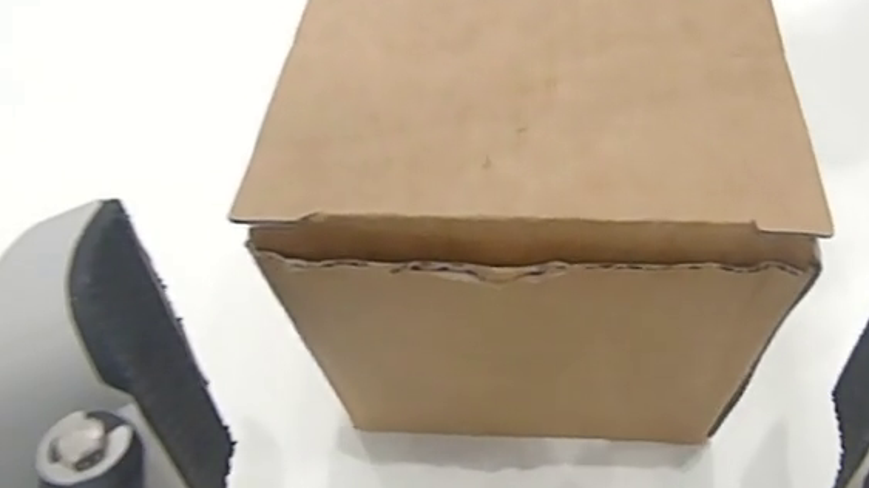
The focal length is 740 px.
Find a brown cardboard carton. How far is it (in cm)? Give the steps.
Pixel: (534, 196)
Edge pixels: (249, 168), (819, 177)
Size in pixels = √((819 − 249)² + (177 − 168)²) = 570 px
True size ≈ 7.7 cm
Depth = focal length × true size / size in pixels = 740 × 7.7 / 570 = 10.0 cm
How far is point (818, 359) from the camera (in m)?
0.18
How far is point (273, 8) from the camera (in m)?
0.25
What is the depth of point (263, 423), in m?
0.17
